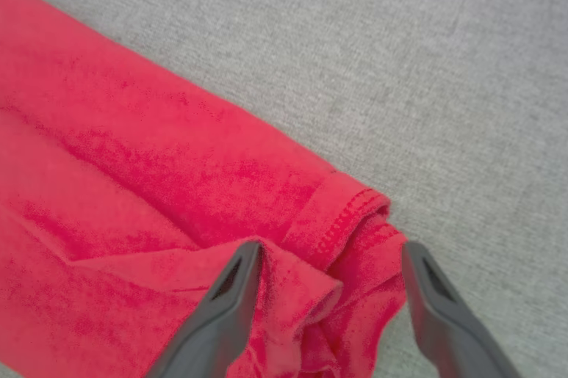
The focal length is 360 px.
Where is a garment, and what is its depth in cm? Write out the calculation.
Pixel: (70, 183)
Edge pixels: (6, 364), (182, 79)
Span in pixels = √((182 - 6)² + (364 - 79)²) = 335 px
Physical span ≈ 14.0 cm
Distance = focal length × physical span / span in pixels = 360 × 14.0 / 335 = 15.0 cm
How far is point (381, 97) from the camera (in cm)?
15.2
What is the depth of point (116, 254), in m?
0.140
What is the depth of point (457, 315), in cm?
7.9
